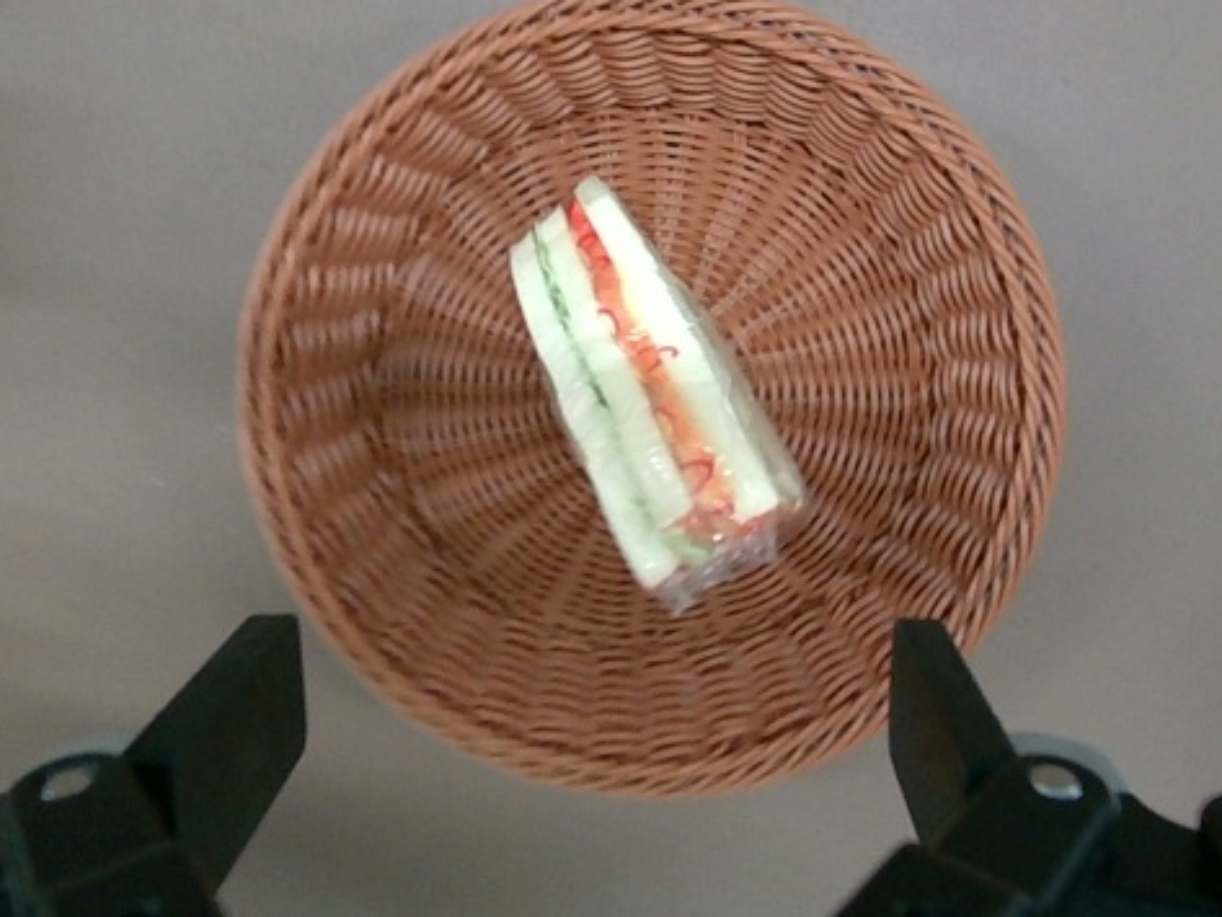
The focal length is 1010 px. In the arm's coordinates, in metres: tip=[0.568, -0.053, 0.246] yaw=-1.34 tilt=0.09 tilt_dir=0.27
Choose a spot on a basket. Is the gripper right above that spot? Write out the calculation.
Basket: at (846, 233)
Going straight down, the gripper lands at: (636, 459)
Error right in the image ~ 0.078 m
Error up in the image ~ 0.065 m
Image right, in the arm's axes = (cos(yaw), sin(yaw)) = (cos(-1.34), sin(-1.34)) = (0.229, -0.973)
Image up, in the arm's axes = (-sin(yaw), cos(yaw)) = (0.973, 0.229)
Move = error right * image right + error up * image up = 0.078 * (0.229, -0.973) + 0.065 * (0.973, 0.229) = (0.081, -0.061) m
New position = tip + move = (0.568, -0.053) + (0.081, -0.061) = (0.649, -0.114) m
Distance to move = sqrt(0.081**2 + (-0.061)**2) = 0.101 m
Lined up (within 0.02 m)? 0.101 >= 0.02, so no
